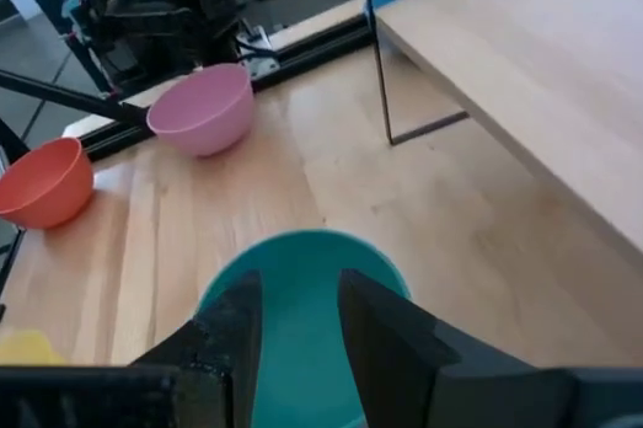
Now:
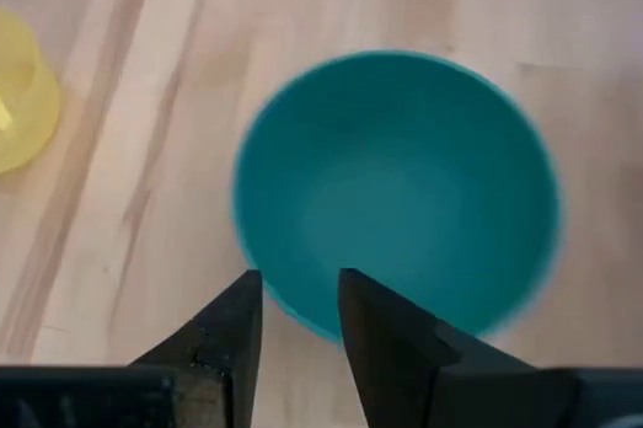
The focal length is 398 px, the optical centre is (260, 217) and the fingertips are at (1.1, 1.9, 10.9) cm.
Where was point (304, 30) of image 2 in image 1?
[227, 252]
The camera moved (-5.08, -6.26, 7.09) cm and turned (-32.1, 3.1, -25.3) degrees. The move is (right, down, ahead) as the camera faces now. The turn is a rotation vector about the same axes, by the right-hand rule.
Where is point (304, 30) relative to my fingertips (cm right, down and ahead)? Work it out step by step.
In image 1: (227, 252)
Lens distortion: small
Without the rotation = (227, 252) rotated by (32.1, -3.1, 25.3) degrees = (241, -5)
Disparity in x = 241 - 304 = -63 px
Pixels from centre = 241 - 260 = -19 px
Depth = (focal length × move right - pixels from centre × move ahead) / disparity = (398 × (-5.08) - (-19) × 7.09) / (-63) = (-2021.84 - (-134.71)) / (-63) = -1887.13 / (-63) = 30.0 cm
Right of the camera = (x - centre x) × depth / focal length = (304 - 260) × 30.0 / 398 = 3.3 cm
Down from the camera = (y - centre y) × depth / focal length = (30 - 217) × 30.0 / 398 = -14.1 cm
From the fingertips = (right, down, depth) - fingertips = (3.3, -14.1, 30.0) - (1.1, 1.9, 10.9) = (2.2, -16.0, 19.1) cm
Between the fingers? no
